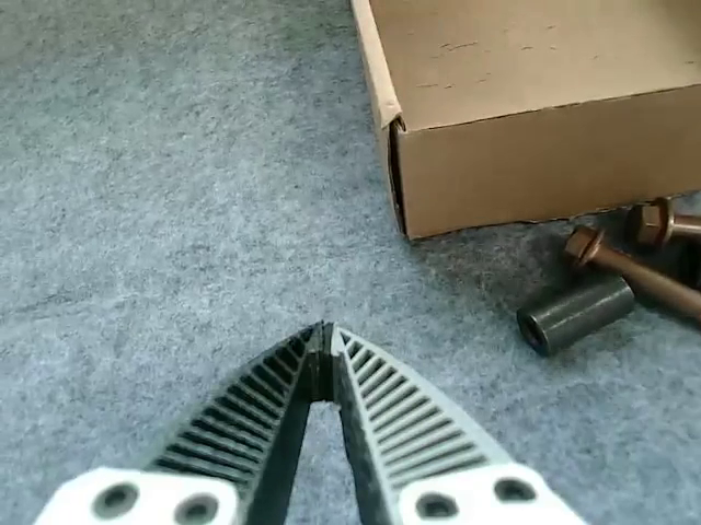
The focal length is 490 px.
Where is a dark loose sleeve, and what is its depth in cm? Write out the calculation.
Position in the image: (576, 313)
Edge pixels: (524, 336), (625, 281)
Size in pixels = sqrt((625 - 524)**2 + (336 - 281)**2) = 115 px
True size ~ 3.6 cm
Depth = focal length * true size / size in pixels = 490 * 3.6 / 115 = 15.3 cm
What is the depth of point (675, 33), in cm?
22.4
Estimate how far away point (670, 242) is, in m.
0.173
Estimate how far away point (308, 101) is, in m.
0.248
